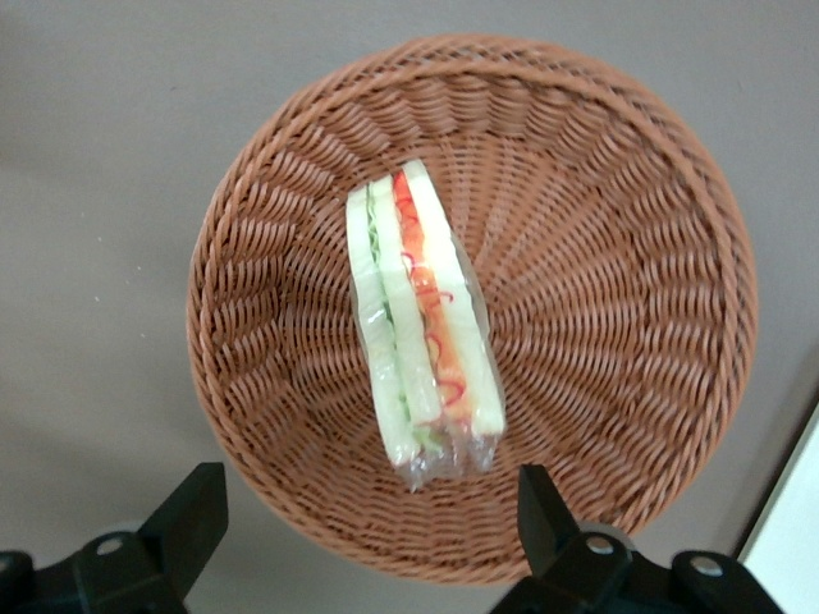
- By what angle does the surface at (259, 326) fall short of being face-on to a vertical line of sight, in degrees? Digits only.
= 61
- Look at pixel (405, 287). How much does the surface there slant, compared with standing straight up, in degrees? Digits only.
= 47
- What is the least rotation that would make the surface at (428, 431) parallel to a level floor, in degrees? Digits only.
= 9
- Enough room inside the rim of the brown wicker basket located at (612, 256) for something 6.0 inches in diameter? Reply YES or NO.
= YES
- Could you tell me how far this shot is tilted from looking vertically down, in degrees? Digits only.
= 12
